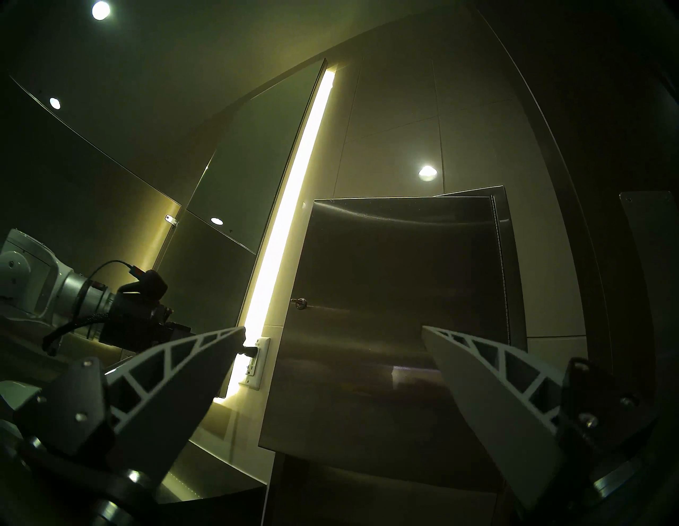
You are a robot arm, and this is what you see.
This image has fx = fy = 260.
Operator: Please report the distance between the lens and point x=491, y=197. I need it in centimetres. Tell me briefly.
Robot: 49.7 cm.
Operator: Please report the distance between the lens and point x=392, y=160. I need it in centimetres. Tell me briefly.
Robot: 68.4 cm.
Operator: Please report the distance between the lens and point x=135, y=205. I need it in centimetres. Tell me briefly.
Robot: 106.9 cm.
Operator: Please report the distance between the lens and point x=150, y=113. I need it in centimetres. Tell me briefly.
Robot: 167.8 cm.
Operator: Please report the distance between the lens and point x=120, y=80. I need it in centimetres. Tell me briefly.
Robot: 143.6 cm.
